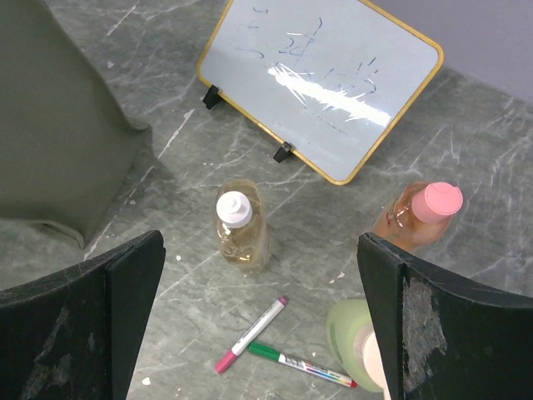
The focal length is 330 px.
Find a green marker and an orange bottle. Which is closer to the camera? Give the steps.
Green marker: pixel (261, 350), depth ≈ 41.3 cm
Orange bottle: pixel (417, 218), depth ≈ 29.2 cm
Compare the depths: 29.2 < 41.3
Closer: orange bottle
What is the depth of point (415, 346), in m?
0.095
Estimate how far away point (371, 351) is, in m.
0.252
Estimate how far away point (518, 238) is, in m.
0.453
